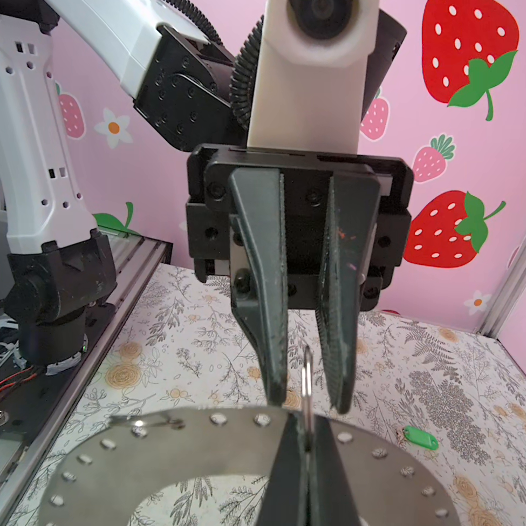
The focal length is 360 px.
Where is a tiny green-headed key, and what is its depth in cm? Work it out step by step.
Location: (416, 437)
Opposite edges: (402, 431), (438, 445)
Size in the image = sqrt((438 - 402)^2 + (445 - 431)^2) = 39 px
Real size ≈ 5.2 cm
Depth = focal length * real size / size in the image = 360 * 5.2 / 39 = 48.0 cm
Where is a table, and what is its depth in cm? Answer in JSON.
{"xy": [497, 394], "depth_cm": 62.5}
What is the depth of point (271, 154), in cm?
16.1
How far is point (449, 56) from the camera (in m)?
0.627
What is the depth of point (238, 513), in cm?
34.6
